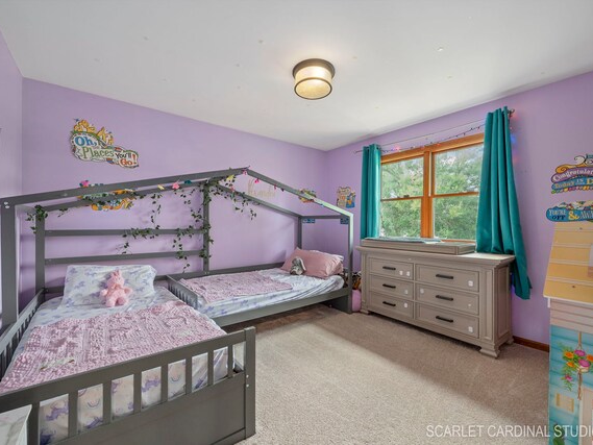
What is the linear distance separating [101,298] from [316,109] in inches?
106

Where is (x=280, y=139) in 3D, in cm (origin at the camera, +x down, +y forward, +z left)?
(-123, 396, 23)

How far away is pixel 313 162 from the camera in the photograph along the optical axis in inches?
175

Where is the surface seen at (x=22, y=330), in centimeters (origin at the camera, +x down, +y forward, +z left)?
(73, 176, 184)

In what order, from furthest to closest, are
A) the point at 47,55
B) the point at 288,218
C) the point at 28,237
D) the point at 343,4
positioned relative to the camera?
1. the point at 288,218
2. the point at 28,237
3. the point at 47,55
4. the point at 343,4

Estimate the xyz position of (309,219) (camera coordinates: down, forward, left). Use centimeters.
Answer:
(-5, 415, -19)

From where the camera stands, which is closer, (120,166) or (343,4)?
(343,4)

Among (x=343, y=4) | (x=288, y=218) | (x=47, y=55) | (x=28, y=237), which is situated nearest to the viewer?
(x=343, y=4)

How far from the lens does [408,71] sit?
2199 millimetres

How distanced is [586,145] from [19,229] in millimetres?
4775

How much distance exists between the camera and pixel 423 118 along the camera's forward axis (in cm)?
322

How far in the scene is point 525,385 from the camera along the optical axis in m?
1.96

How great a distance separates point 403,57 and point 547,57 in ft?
3.52

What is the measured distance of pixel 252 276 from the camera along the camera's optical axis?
3.23 meters

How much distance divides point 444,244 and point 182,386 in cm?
256

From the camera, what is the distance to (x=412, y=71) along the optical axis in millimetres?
2201

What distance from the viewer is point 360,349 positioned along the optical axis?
2.46m

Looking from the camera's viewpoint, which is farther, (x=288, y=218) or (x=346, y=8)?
(x=288, y=218)

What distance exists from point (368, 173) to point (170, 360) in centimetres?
331

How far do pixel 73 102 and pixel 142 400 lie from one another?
267cm

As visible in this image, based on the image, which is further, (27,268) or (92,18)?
(27,268)

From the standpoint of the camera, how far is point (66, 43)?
5.92 ft

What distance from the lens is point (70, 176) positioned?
2454 millimetres
